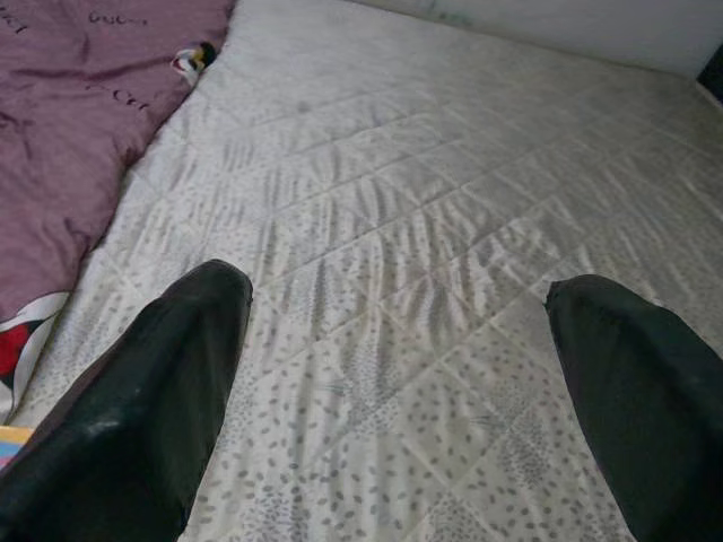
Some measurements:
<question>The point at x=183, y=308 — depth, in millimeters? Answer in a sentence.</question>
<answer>The point at x=183, y=308 appears at a camera distance of 74 millimeters.</answer>
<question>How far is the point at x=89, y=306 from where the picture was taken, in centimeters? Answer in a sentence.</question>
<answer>The distance from the camera to the point at x=89, y=306 is 45.3 centimeters.</answer>
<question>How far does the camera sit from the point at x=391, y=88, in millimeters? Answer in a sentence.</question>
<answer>The estimated depth of the point at x=391, y=88 from the camera is 894 millimeters.</answer>
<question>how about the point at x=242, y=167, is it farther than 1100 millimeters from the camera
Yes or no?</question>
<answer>no</answer>
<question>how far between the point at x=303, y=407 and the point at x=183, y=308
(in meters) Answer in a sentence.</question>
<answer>The segment joining the point at x=303, y=407 and the point at x=183, y=308 has a length of 0.377 meters.</answer>
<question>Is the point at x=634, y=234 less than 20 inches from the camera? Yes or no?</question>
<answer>no</answer>
